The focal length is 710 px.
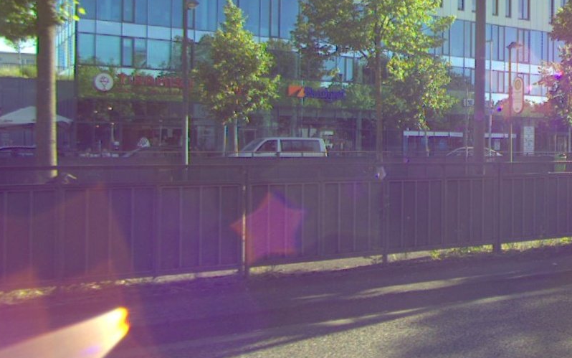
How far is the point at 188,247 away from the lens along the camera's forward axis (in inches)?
243

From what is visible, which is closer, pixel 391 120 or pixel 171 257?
pixel 171 257

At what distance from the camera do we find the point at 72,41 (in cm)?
4126

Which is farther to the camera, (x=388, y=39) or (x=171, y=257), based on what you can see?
(x=388, y=39)

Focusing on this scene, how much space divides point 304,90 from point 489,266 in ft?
132

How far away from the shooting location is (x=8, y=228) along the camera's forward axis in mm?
5607

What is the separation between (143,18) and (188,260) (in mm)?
38382

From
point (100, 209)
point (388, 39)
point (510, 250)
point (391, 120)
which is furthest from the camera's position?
point (391, 120)

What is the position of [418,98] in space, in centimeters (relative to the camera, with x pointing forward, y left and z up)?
(3410, -645, 376)

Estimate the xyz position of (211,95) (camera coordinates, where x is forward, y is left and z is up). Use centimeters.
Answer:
(3039, 297, 331)

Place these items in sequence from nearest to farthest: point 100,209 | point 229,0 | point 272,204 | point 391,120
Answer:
point 100,209
point 272,204
point 229,0
point 391,120

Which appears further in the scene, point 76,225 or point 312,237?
point 312,237

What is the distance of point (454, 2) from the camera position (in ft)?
168

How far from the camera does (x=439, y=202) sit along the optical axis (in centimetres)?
719

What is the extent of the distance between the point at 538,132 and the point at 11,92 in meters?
38.7

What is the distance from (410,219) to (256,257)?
1.62 meters

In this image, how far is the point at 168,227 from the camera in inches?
242

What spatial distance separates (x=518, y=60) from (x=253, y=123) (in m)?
22.9

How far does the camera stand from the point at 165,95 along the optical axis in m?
43.3

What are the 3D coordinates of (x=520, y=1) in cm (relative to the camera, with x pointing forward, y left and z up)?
(5409, -1874, 1373)

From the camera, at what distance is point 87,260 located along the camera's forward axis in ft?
19.2

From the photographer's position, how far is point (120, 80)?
42.2 metres

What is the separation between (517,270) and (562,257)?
1.05 metres
